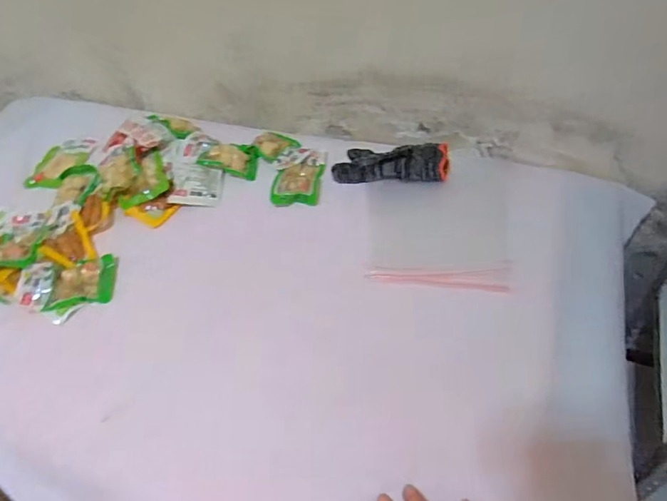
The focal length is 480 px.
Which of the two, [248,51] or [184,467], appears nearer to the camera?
[184,467]

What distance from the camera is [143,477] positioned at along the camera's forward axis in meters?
0.513

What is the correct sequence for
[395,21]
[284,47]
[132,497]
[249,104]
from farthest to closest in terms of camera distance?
[249,104] > [284,47] > [395,21] > [132,497]

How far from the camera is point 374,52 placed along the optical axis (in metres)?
0.701

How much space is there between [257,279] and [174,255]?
13.5cm

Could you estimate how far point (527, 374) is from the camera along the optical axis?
50.8cm

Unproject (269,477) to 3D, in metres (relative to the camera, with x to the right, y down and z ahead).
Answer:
(-0.066, 0.234, 0.491)

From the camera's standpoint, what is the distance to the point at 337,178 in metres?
0.725

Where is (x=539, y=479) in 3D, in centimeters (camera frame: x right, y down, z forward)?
(19.1, 21.2, 44.1)

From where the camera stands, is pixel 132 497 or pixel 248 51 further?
pixel 248 51

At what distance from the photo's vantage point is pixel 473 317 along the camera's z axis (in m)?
0.543

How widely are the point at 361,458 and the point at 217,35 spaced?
0.658m

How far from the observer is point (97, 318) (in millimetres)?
611

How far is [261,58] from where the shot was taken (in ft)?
2.533

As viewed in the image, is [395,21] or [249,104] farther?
[249,104]

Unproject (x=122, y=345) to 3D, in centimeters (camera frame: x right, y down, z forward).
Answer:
(-26.1, 11.8, 59.0)

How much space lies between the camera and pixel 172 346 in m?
0.585

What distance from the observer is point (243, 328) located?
0.584 m

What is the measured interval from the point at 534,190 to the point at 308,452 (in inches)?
18.94

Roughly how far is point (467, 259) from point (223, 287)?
1.049ft

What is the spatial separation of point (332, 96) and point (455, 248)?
332 mm

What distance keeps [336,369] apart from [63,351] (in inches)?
13.34

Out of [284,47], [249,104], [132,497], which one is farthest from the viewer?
[249,104]
